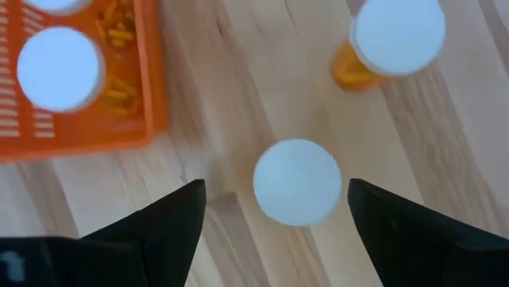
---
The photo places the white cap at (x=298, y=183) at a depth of thirteen centimetres.
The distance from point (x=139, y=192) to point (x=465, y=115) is twenty-six centimetres.
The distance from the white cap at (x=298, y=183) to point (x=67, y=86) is thirteen centimetres.
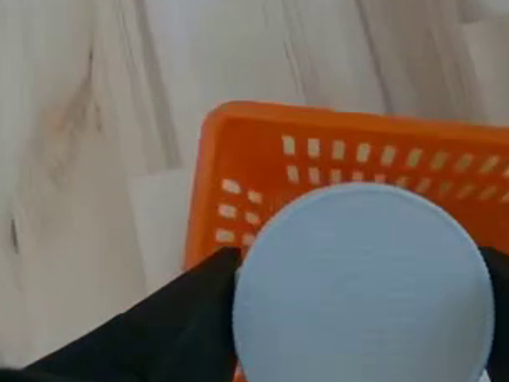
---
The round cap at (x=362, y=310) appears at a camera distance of nine centimetres.
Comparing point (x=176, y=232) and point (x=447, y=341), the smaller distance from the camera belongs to point (x=447, y=341).
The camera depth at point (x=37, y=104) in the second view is twenty-one centimetres.
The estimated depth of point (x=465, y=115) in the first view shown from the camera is nineteen centimetres.
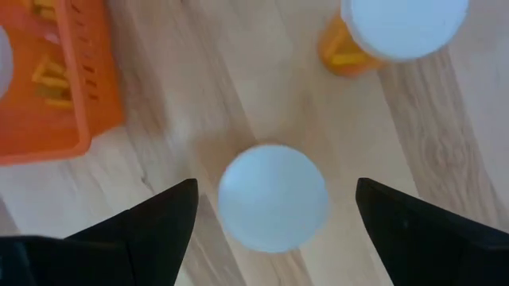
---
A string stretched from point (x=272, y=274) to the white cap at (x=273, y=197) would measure ten centimetres.
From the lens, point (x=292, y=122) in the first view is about twenty centimetres away.
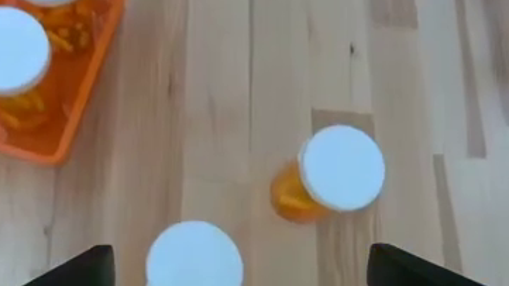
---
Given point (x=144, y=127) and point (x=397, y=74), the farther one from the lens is point (x=397, y=74).
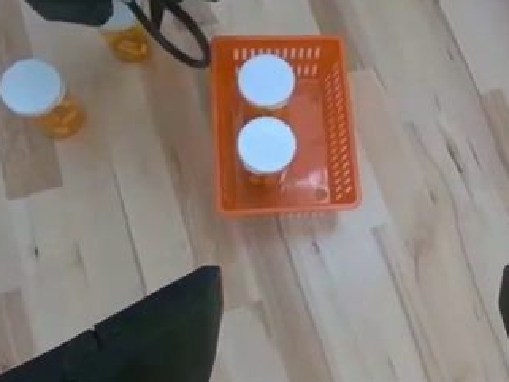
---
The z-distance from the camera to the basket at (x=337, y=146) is forty-four centimetres.
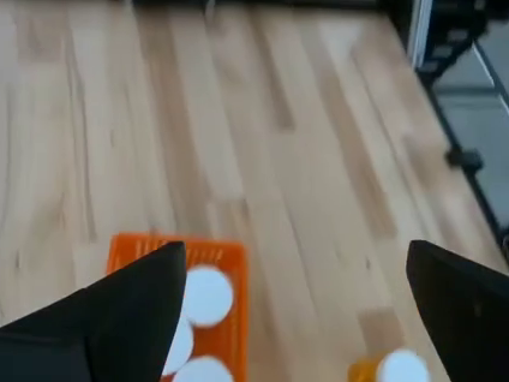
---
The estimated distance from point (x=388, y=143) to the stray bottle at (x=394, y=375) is thirty centimetres.
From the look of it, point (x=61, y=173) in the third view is seventeen centimetres from the camera.
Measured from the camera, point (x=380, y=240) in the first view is eight centimetres away.
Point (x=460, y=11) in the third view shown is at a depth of ten centimetres.
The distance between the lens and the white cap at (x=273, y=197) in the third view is ten centimetres.
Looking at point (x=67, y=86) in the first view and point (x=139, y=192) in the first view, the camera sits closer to point (x=67, y=86) in the first view.
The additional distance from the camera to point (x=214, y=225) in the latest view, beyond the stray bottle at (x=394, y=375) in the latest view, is nine centimetres.
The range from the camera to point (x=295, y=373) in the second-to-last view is forty-two centimetres.
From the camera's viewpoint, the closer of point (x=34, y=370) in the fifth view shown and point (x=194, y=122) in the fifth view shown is point (x=34, y=370) in the fifth view shown.
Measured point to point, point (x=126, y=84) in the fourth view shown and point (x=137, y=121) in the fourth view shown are three centimetres apart.
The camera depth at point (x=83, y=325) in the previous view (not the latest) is forty-three centimetres.
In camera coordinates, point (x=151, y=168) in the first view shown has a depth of twenty centimetres.
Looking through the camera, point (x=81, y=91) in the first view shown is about thirteen centimetres away.
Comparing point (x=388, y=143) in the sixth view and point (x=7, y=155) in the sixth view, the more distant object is point (x=388, y=143) in the sixth view.
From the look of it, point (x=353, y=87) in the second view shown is nineteen centimetres from the camera.
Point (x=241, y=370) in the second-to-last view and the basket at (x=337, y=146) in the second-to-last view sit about twenty centimetres from each other.
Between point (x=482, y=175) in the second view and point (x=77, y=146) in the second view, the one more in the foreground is point (x=482, y=175) in the second view.
